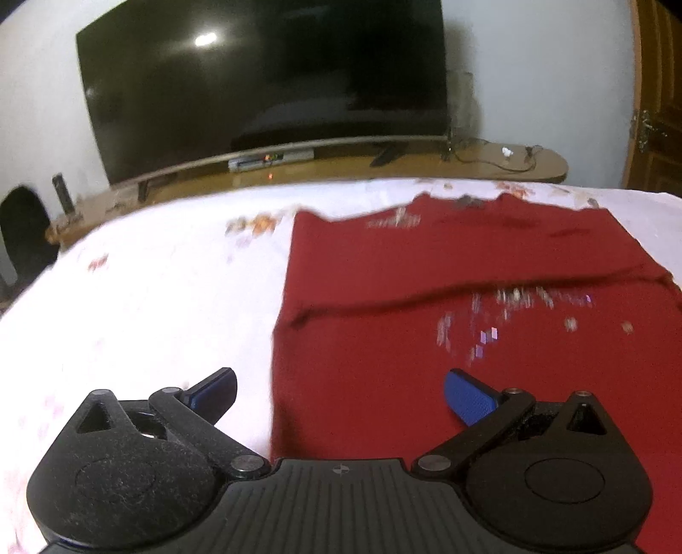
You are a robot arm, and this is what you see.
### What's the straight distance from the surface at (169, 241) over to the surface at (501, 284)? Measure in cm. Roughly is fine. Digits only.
38

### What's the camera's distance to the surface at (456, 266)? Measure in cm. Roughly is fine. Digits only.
27

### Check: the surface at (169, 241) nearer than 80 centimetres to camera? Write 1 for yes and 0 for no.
1

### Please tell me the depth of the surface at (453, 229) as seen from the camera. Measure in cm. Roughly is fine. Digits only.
33

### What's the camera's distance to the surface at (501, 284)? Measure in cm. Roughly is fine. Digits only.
25

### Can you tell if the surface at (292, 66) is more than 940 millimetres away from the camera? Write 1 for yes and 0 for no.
0

